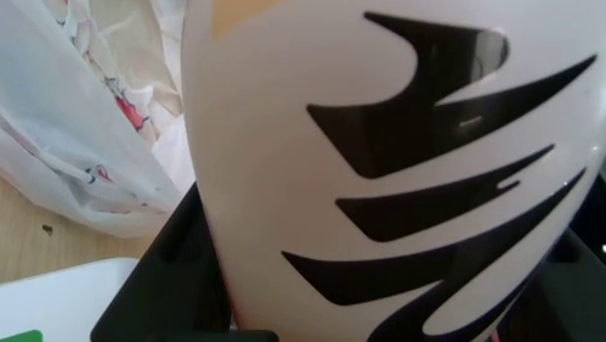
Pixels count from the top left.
In the comparison between the spot at 109,205 and the spot at 364,251, the closer to the camera is the spot at 364,251.
From the lens, the spot at 396,275 is about 6.6 centimetres away.
Checking the glossy white bottle at 413,147 against the spot at 316,338, the one with less depth is the glossy white bottle at 413,147.
From the lens, the spot at 321,124 is about 5.5 centimetres away.
